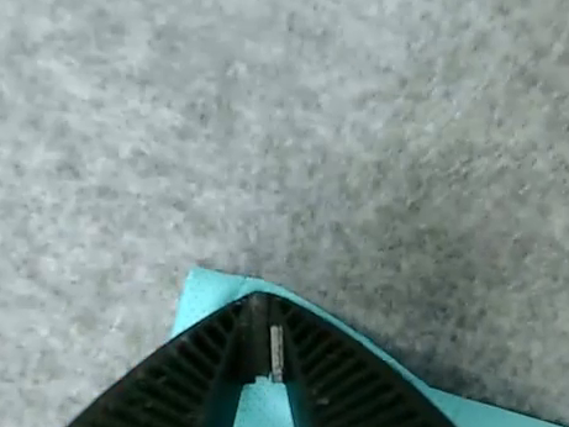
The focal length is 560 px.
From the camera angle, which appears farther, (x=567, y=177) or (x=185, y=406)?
(x=567, y=177)

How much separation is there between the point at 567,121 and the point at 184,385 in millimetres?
100

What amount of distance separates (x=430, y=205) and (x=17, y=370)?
106 millimetres

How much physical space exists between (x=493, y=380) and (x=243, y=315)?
6.8 centimetres

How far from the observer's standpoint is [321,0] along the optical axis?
0.390ft

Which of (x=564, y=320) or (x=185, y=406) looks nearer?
(x=185, y=406)

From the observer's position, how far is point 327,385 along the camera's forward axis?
3.88 inches

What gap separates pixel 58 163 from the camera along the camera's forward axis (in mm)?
126

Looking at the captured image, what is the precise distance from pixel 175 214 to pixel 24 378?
0.056m

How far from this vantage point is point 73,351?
0.134 meters

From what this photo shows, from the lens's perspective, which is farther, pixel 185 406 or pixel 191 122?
pixel 191 122

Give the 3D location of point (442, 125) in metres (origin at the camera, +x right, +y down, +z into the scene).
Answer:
(0.035, -0.020, 0.126)

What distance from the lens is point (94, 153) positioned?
0.411 ft

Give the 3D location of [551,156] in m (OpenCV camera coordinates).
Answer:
(0.061, -0.013, 0.128)

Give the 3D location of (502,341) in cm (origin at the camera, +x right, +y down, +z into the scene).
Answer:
(5.4, 3.2, 13.9)

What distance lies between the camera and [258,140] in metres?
0.126

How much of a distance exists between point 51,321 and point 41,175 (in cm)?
3.5

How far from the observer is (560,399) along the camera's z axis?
144 millimetres

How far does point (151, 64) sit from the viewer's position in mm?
121

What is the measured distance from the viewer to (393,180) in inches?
5.07

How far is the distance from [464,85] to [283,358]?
71 mm
